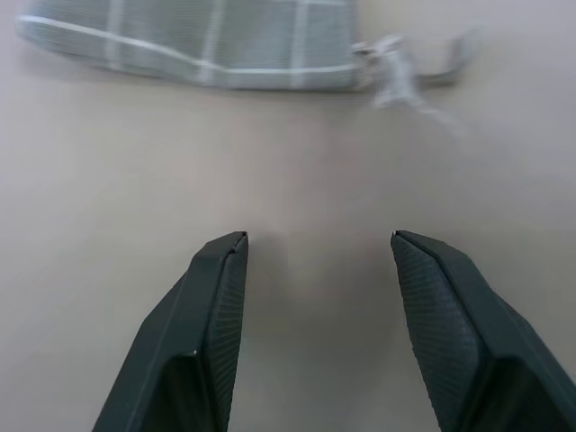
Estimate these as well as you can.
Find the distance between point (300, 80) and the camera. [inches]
about 4.4 in
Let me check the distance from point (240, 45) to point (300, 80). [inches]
about 0.9 in
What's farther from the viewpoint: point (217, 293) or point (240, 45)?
point (240, 45)
